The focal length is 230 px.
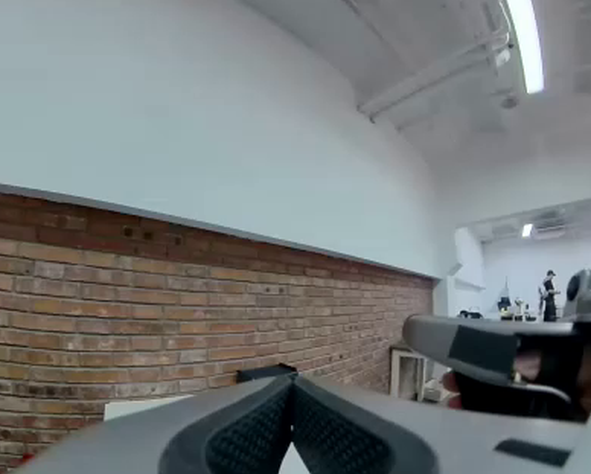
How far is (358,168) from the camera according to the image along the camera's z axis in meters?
1.684

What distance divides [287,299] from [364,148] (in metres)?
1.395

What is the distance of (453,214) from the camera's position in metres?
2.953

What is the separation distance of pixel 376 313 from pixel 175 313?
1482mm

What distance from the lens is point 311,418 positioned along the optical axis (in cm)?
8.0

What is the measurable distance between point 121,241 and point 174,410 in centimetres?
90.0

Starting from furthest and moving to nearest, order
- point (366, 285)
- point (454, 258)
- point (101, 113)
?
point (454, 258) → point (366, 285) → point (101, 113)

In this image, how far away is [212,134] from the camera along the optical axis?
929mm

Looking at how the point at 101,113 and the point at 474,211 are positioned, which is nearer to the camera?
the point at 101,113

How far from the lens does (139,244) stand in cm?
77.4

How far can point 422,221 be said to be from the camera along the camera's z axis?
244.4 cm

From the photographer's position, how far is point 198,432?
5.3cm

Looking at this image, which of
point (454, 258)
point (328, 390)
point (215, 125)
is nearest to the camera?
point (328, 390)

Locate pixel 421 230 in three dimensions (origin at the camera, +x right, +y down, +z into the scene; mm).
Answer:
(1374, -88, 2355)

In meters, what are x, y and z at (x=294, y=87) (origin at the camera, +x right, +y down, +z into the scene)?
(-0.002, -0.984, 1.396)

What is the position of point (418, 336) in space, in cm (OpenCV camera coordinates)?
(7.5, 5.8, 12.1)

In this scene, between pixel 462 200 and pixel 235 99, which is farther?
pixel 462 200

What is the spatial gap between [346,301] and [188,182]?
1.195 m

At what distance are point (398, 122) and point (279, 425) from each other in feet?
10.305

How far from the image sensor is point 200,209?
2.710ft

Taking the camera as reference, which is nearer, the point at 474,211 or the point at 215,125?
the point at 215,125

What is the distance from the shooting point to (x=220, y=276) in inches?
37.93

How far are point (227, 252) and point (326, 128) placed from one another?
108.9cm
